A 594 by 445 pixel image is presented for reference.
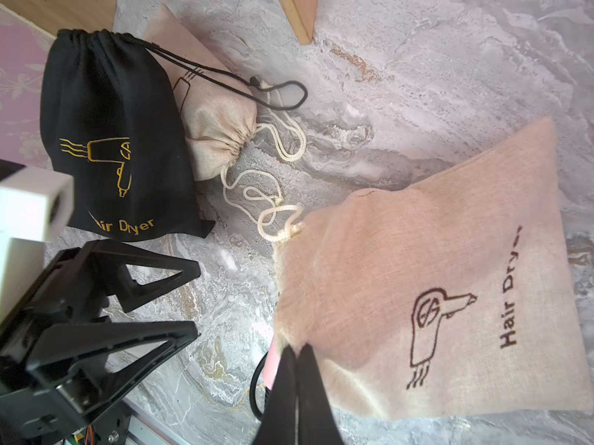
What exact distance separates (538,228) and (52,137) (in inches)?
16.92

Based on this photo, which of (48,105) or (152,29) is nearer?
(48,105)

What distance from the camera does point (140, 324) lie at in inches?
6.18

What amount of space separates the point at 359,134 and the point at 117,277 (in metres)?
0.26

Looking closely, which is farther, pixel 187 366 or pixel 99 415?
pixel 187 366

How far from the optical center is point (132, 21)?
0.42 meters

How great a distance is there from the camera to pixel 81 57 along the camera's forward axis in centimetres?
21.9

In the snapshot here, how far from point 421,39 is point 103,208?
0.38 m

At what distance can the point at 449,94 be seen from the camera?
242 millimetres

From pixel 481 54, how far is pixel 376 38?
0.10 meters

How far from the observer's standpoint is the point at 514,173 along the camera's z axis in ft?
0.58

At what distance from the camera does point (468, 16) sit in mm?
240

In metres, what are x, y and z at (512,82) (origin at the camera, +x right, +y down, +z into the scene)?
(0.194, -0.117, 0.225)

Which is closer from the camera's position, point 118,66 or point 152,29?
point 118,66

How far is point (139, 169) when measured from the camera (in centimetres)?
25.4

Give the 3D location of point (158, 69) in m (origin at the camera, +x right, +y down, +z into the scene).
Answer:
(-0.134, -0.138, 0.236)

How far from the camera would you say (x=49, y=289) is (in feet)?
0.53

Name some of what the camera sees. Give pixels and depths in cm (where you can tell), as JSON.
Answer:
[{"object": "open beige pouch", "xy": [438, 270]}, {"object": "cinched beige pouch", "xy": [215, 124], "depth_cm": 27.5}, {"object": "closed black pouch", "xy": [110, 134], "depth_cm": 25.6}]
